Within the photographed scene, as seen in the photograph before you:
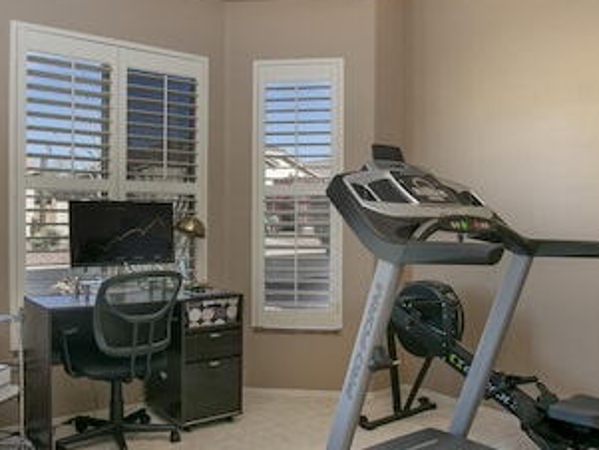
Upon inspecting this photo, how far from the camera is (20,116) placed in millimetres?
3539

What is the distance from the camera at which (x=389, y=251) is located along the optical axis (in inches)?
88.0

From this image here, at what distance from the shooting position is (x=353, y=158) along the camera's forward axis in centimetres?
421

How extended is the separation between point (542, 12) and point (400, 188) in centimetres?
197

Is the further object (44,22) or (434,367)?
(434,367)

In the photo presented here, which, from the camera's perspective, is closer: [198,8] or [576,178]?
[576,178]

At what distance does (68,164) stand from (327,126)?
1771 mm

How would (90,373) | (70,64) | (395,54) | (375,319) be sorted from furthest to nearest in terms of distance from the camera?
1. (395,54)
2. (70,64)
3. (90,373)
4. (375,319)

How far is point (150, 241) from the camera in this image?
3.72 m

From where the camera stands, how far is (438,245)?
2.10 m

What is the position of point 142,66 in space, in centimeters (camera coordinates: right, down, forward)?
(-106, -107, 397)

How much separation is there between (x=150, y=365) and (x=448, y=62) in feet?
9.41

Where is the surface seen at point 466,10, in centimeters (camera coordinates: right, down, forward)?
(116, -148, 404)

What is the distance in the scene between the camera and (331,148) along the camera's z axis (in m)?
4.22

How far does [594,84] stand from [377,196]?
184 cm

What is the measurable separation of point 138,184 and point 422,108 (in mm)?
2135

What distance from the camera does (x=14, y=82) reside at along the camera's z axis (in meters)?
3.51

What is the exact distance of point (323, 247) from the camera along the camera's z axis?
424 cm

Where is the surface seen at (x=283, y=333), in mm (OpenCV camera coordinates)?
(-114, 800, 4267)

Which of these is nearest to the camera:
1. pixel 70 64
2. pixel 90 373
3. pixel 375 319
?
pixel 375 319

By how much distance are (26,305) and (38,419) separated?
0.65 m

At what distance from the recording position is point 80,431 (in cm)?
343

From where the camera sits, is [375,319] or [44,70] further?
[44,70]
